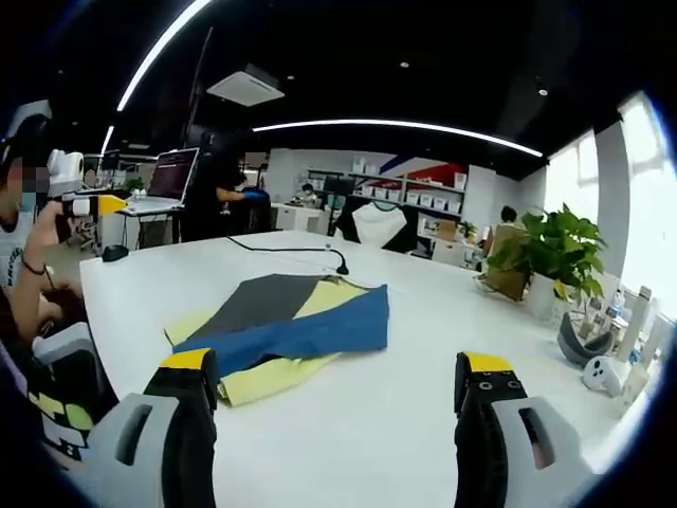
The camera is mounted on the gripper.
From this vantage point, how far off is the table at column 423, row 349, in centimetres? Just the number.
30.9
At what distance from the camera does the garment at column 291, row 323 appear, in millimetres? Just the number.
331
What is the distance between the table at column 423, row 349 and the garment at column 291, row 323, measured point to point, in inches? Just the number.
8.4
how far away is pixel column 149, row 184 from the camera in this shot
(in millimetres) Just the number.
777
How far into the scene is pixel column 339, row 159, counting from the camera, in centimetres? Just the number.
528.1
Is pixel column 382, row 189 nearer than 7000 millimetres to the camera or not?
yes
